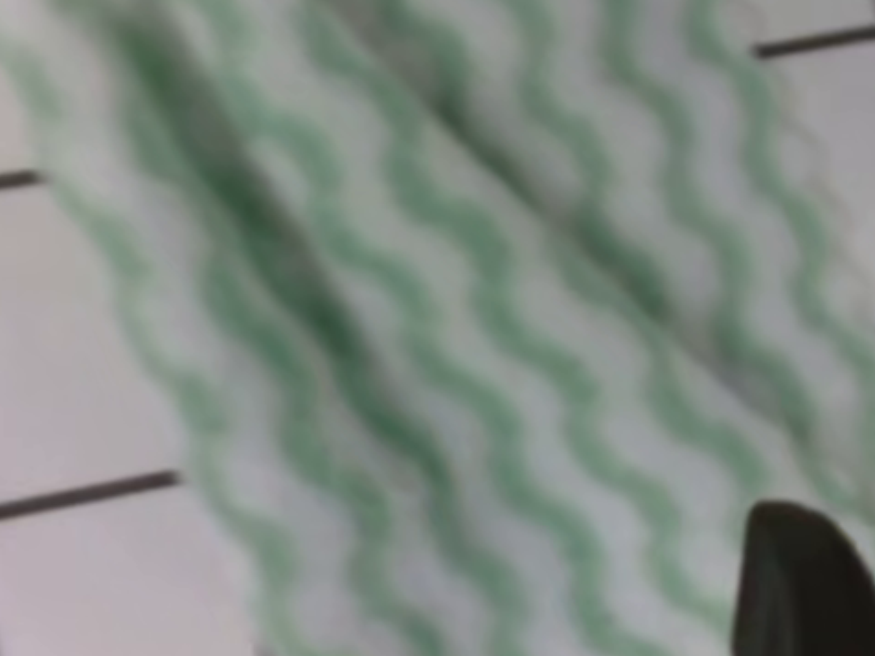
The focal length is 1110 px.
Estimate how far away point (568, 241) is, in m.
0.197
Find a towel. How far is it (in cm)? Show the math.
Location: (447, 298)
Endpoints: (182, 418), (800, 124)
Apparent size = sqrt((800 - 182)^2 + (418 - 124)^2) = 684 px
Physical size: about 12.0 cm
Depth = focal length * physical size / apparent size = 1110 * 12.0 / 684 = 19.5 cm
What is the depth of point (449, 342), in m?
0.193
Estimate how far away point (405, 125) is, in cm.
19.2
